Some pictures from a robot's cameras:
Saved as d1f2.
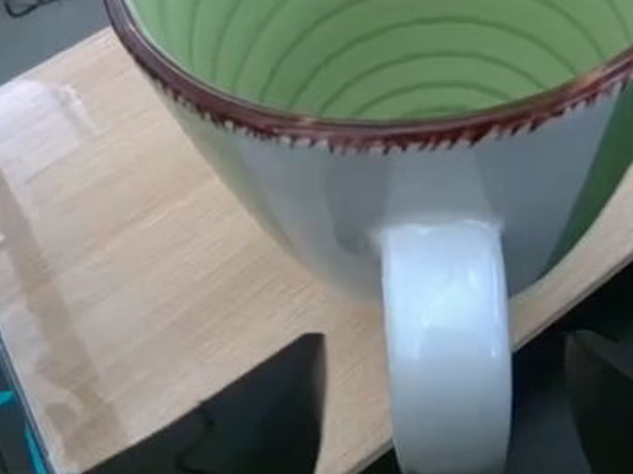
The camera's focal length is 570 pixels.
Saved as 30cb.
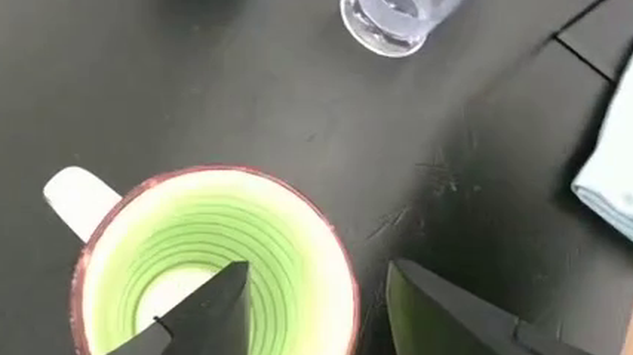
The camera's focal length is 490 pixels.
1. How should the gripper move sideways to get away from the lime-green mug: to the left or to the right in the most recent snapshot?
right
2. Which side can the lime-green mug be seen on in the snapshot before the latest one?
right
